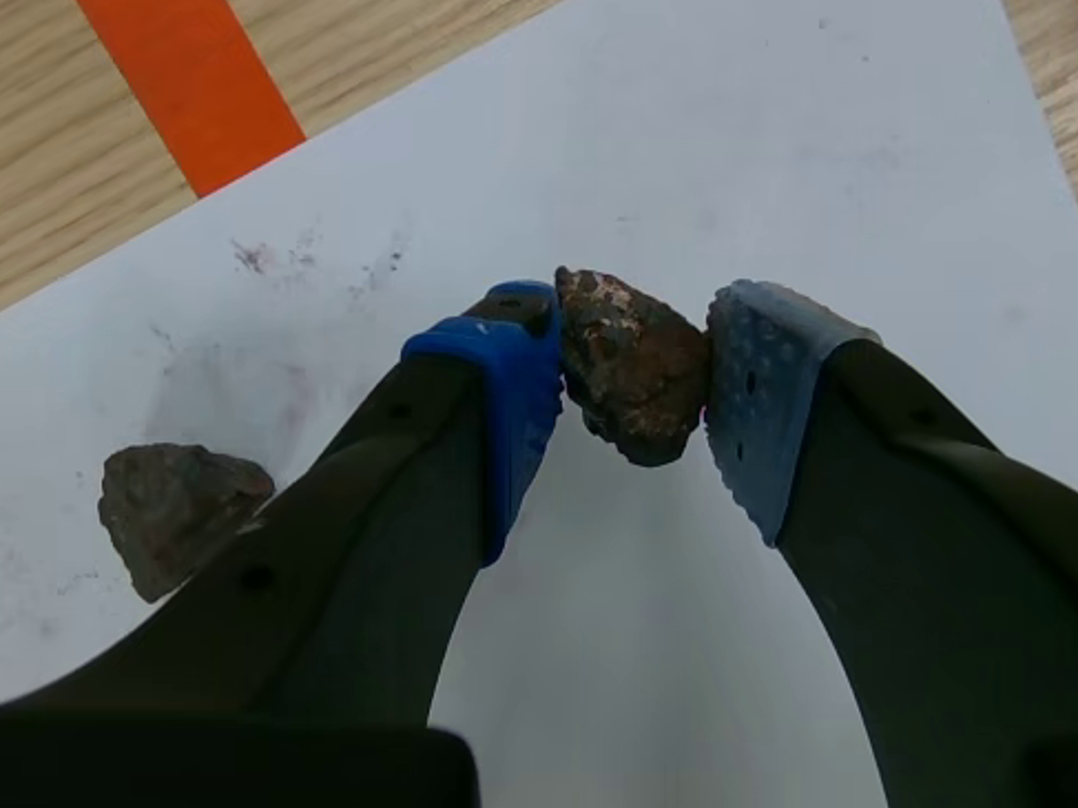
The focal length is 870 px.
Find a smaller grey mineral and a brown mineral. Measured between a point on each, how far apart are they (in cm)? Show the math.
Smaller grey mineral: at (178, 512), depth ≈ 12.8 cm
Brown mineral: at (631, 364), depth ≈ 12.9 cm
Gap across the image ≈ 7.1 cm
Depth gap = 12.9 - 12.8 = 0.1 cm
Straight-line distance = √(gap across the image² + depth gap²) = √(7.1² + 0.1²) = 7.1 cm
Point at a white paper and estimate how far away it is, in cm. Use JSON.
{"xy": [800, 111], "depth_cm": 15.3}
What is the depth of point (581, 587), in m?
0.162
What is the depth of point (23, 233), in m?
0.139
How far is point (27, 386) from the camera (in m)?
0.143
